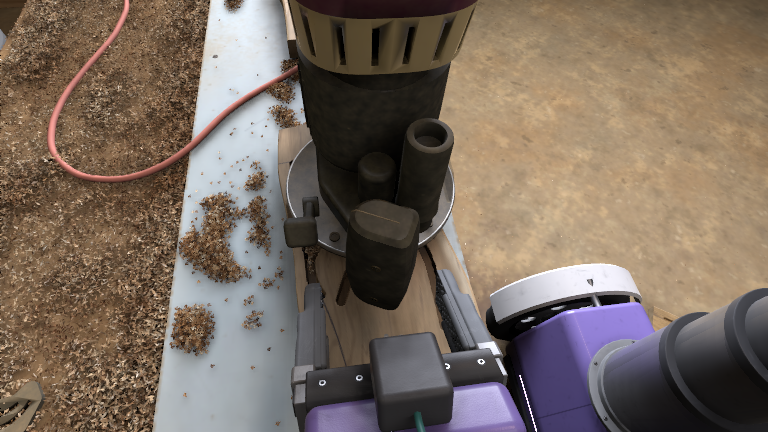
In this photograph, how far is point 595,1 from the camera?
6.907 ft

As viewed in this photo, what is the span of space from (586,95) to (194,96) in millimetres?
1630

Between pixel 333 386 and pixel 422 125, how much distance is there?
16.2cm

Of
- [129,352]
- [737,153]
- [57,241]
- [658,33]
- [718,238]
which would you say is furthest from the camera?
[658,33]

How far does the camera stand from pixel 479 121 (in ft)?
5.322

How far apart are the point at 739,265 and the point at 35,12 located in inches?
72.27

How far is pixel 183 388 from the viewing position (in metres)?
0.351

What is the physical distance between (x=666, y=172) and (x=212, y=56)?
5.159ft

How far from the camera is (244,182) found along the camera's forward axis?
46.6cm

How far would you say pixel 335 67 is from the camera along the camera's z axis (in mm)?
242

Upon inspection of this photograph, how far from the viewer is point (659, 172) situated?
1.527 m

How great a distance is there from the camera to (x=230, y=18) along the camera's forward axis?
62.2 cm

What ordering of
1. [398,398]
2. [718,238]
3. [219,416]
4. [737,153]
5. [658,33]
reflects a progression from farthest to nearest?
[658,33] > [737,153] > [718,238] > [219,416] > [398,398]

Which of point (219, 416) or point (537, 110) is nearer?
point (219, 416)

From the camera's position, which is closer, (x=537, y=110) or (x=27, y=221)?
(x=27, y=221)

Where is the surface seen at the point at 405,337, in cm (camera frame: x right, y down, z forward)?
(1.0, 5.7, 19.8)

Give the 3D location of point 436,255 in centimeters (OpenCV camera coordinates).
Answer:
(4.9, 3.7, 39.7)

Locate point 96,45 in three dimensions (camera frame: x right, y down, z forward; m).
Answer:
(-0.406, -0.241, 0.599)

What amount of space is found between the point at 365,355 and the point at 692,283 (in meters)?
1.350

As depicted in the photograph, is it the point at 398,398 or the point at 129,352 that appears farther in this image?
the point at 129,352

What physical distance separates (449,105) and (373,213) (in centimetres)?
150.8

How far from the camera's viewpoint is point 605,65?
6.035 ft

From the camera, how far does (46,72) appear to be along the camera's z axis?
22.06 inches
